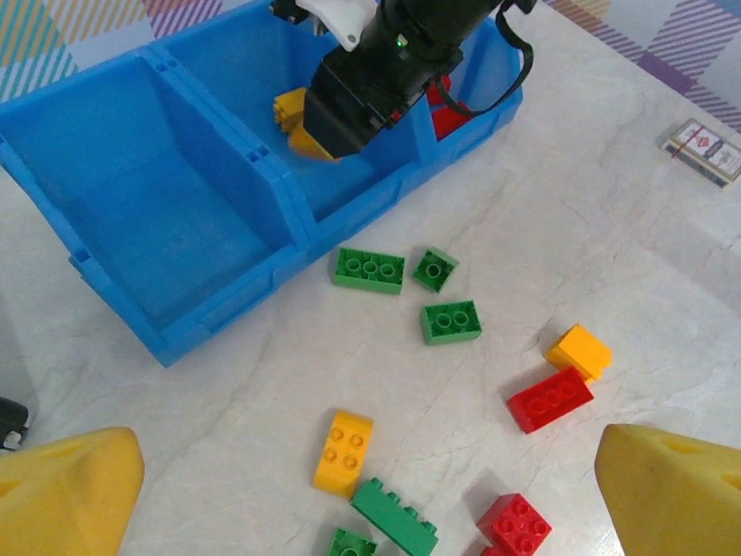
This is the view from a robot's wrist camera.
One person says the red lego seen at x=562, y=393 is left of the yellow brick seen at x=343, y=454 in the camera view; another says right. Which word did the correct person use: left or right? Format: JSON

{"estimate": "right"}

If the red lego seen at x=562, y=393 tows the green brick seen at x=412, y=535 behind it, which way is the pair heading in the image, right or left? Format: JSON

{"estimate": "right"}

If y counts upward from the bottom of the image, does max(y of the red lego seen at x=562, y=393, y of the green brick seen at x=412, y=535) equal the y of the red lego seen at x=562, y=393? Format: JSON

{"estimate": "yes"}

